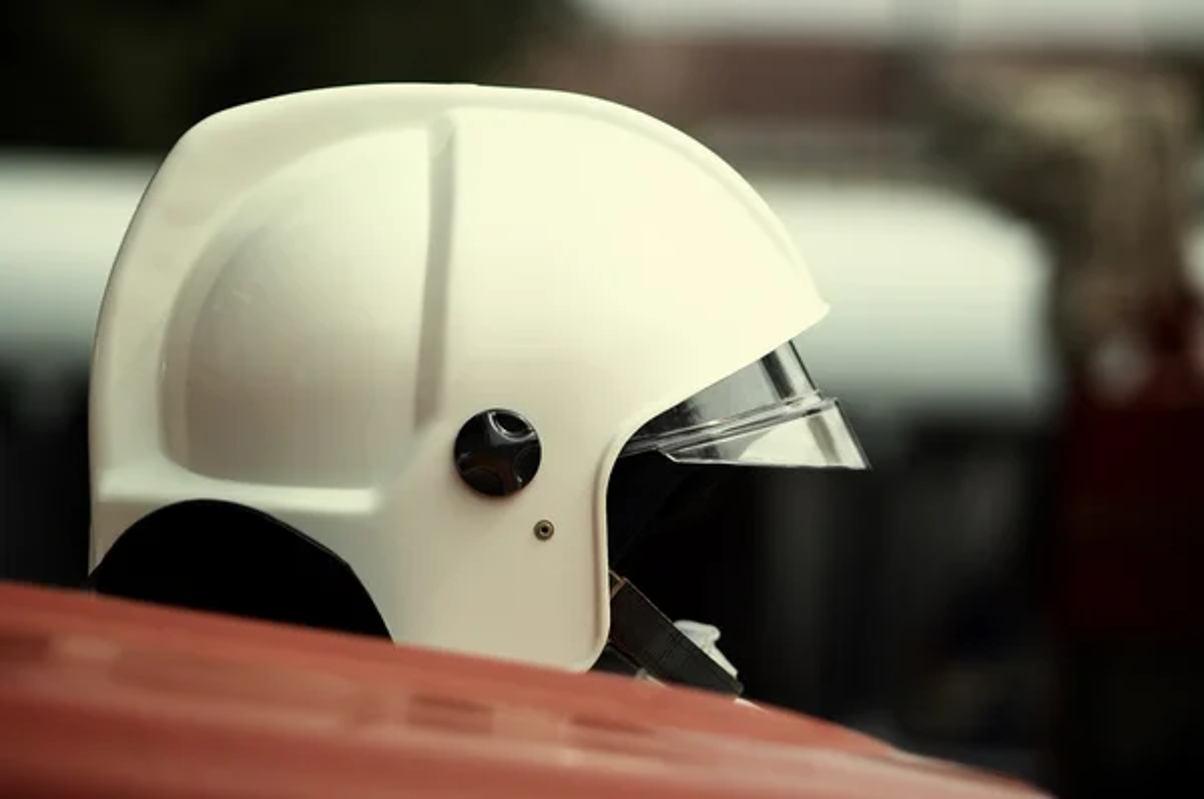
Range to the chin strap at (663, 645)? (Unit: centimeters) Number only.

121.7

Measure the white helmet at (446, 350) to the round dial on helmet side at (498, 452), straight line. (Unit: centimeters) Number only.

4.5

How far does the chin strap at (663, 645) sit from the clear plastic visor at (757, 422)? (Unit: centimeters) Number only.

10.0

